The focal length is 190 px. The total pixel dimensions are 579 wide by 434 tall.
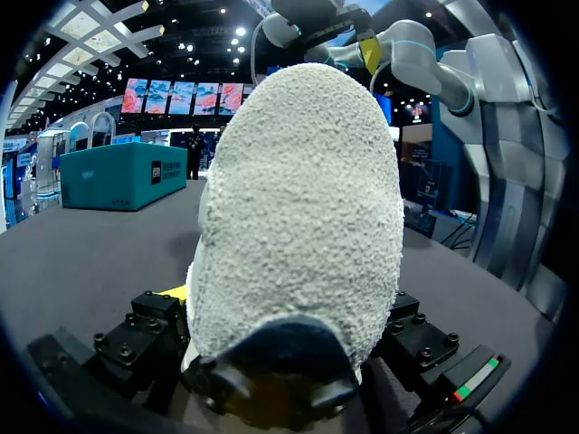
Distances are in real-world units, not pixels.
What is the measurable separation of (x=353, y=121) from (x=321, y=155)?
0.053 ft

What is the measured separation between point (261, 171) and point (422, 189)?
2577 millimetres

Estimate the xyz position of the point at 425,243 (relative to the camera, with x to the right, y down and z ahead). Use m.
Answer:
(0.278, 0.053, 0.297)

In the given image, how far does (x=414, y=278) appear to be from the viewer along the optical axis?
0.177 m

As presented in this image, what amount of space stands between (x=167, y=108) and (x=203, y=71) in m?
1.548

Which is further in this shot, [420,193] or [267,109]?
[420,193]

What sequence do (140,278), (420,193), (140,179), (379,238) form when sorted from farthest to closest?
(420,193)
(140,179)
(140,278)
(379,238)

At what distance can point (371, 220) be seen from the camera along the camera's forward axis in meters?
0.048

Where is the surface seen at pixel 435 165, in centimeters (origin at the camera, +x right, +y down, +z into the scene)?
(180.2, -61.1, 167.9)

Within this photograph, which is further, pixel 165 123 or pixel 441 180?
pixel 165 123

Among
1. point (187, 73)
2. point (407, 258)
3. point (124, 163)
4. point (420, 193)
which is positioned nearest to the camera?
point (407, 258)

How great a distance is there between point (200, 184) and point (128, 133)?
6.160 metres

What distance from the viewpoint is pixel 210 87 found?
4417 mm

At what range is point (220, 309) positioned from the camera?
4.5 cm

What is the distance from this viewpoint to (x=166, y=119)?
4382mm

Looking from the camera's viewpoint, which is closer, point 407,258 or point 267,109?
point 267,109

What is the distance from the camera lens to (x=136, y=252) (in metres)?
0.169

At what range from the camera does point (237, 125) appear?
5.0 cm

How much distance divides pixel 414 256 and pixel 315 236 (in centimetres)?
28.0

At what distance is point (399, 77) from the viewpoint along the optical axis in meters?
0.315

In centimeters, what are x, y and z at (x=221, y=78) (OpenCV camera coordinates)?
(-185.6, -412.6, 439.8)

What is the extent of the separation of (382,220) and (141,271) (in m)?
0.195

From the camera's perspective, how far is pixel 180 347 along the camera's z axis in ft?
0.199
